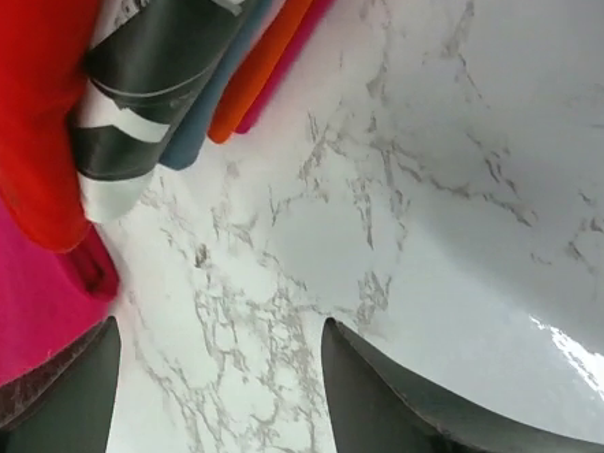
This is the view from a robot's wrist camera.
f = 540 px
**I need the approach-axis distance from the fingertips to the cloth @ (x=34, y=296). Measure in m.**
0.140

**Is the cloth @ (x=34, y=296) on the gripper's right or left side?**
left

